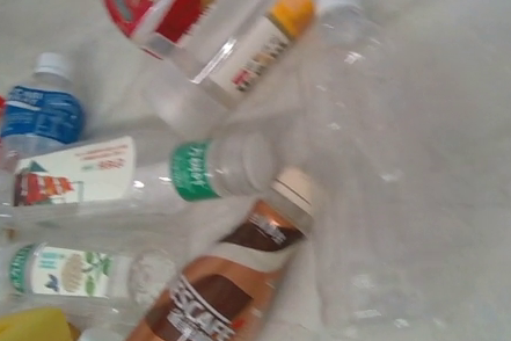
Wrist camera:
1. When the gripper slides sideways to push the green-cap bottle at (195, 171), which side of the gripper leads, left or right, from the camera's view?
left
2. From the camera's perspective, should a hand pushing the green-cap bottle at (195, 171) sideways away from the gripper start on its left or right side?
right
